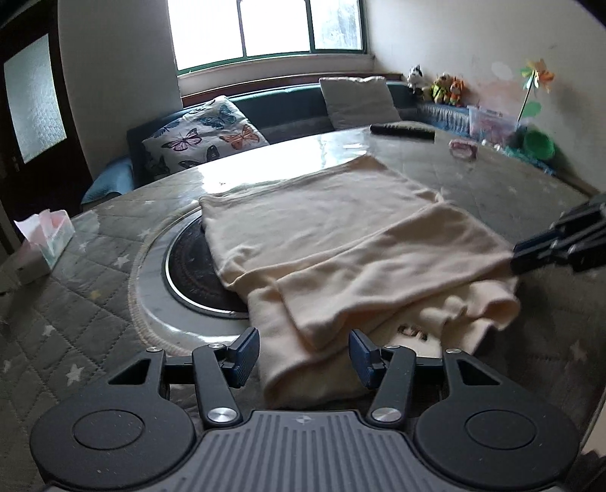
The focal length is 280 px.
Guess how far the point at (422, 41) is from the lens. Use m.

Approximately 1.812 meters

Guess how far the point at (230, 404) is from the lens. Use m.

Approximately 0.066 meters

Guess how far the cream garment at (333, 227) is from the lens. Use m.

Approximately 0.310 meters

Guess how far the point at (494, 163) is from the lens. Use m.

Approximately 0.459 meters

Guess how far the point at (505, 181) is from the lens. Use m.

Approximately 0.388 meters

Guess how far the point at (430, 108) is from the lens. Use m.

Approximately 1.980 meters

